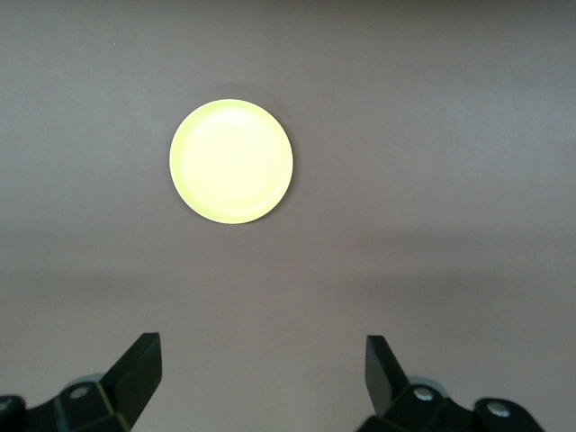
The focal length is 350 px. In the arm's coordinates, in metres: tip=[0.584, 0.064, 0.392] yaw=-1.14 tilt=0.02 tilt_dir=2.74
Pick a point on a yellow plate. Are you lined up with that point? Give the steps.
Yellow plate: at (231, 160)
Going straight down, the gripper lands at: (284, 223)
Offset right in the picture: about -0.078 m
Offset up in the picture: about 0.100 m
Picture right, in the arm's axes = (cos(yaw), sin(yaw)) = (cos(-1.14), sin(-1.14)) = (0.418, -0.909)
Picture up, in the arm's axes = (-sin(yaw), cos(yaw)) = (0.909, 0.418)
Move = offset right * picture right + offset up * picture up = -0.078 * (0.418, -0.909) + 0.100 * (0.909, 0.418) = (0.058, 0.113) m
Goal = tip + move = (0.584, 0.064) + (0.058, 0.113) = (0.642, 0.177) m
Distance to move = sqrt(0.058^2 + 0.113^2) = 0.127 m
Lined up (within 0.02 m)? 0.127 >= 0.02, so no
